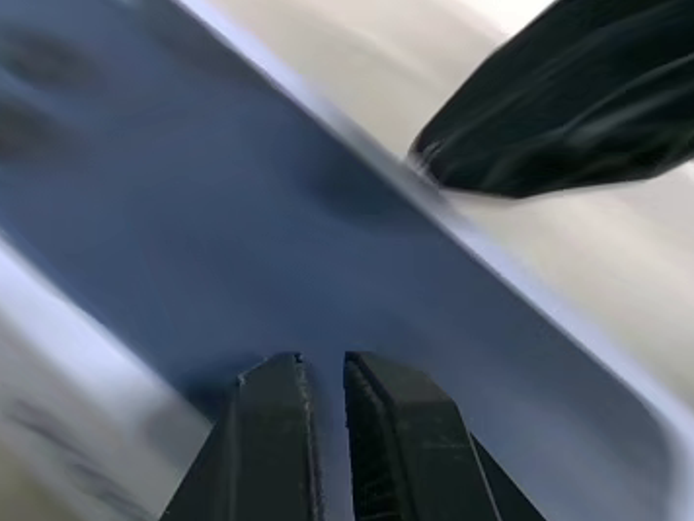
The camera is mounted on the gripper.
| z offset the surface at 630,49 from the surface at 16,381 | 3.4 centimetres |
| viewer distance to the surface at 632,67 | 12.8 centimetres |
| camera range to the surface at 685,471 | 15.7 centimetres |
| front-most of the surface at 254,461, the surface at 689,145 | the surface at 254,461 |
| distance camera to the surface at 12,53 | 11.6 centimetres |
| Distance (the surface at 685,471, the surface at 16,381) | 12.8 centimetres |
